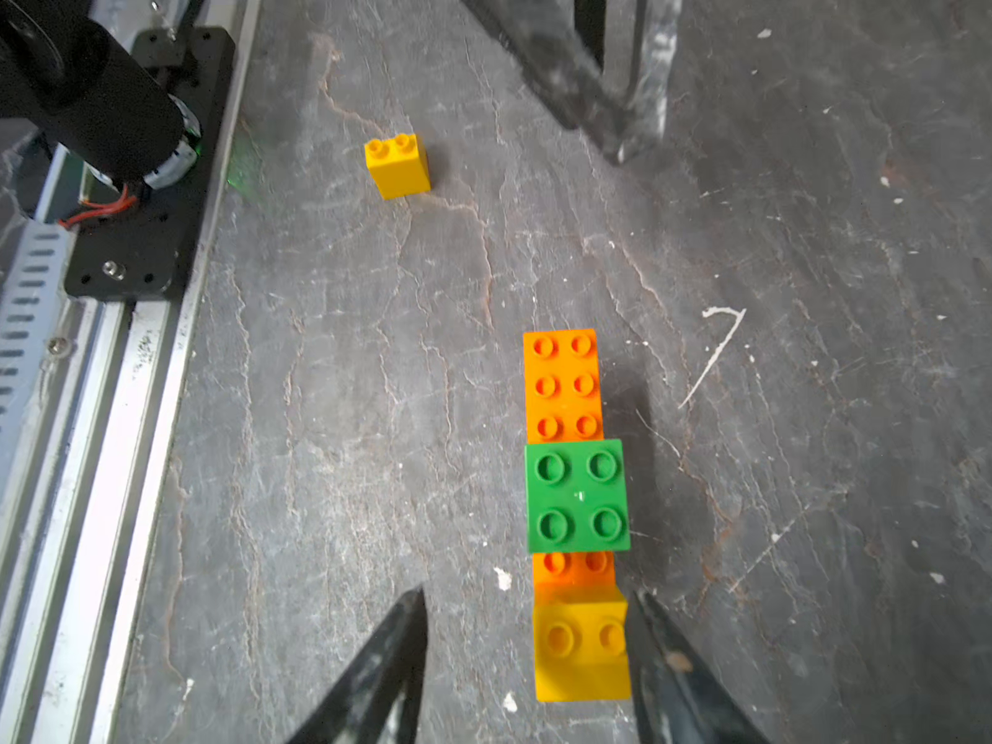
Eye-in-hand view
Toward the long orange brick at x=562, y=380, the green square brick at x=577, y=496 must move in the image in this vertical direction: up.
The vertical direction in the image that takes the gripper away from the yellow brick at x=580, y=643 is up.
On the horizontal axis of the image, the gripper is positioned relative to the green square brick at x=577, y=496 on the left.
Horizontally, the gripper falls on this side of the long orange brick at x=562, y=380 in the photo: left
